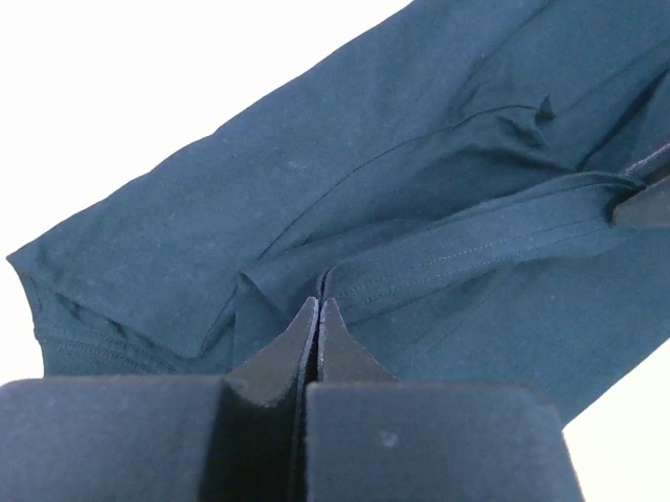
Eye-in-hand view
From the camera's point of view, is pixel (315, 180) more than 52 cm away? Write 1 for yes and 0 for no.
0
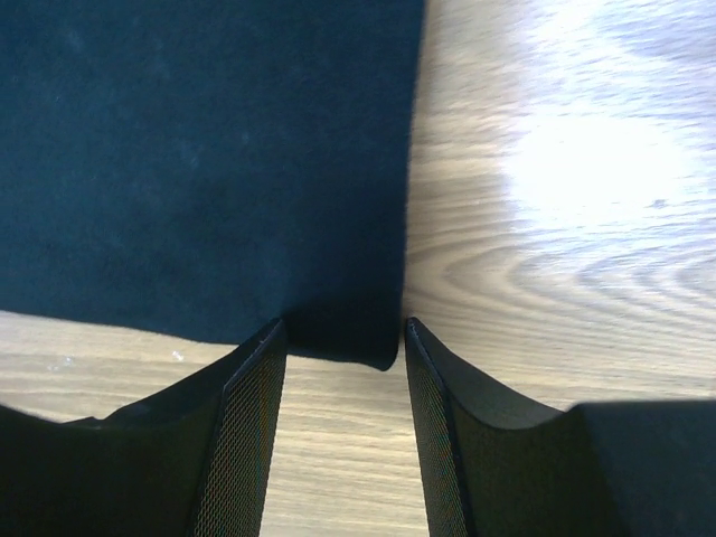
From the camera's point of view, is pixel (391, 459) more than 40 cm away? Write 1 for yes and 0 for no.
0
